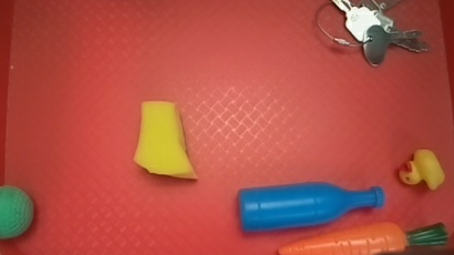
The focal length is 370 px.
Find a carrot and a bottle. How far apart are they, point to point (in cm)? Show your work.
Carrot: pixel (346, 241), depth ≈ 26.2 cm
Bottle: pixel (301, 205), depth ≈ 25.7 cm
Difference across the image ≈ 4.2 cm
Depth difference = 26.2 - 25.7 = 0.5 cm
Total distance = √(difference across the image² + depth difference²) = √(4.2² + 0.5²) = 4.2 cm
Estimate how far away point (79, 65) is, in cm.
28.9
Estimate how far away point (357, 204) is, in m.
0.266
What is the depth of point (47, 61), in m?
0.289
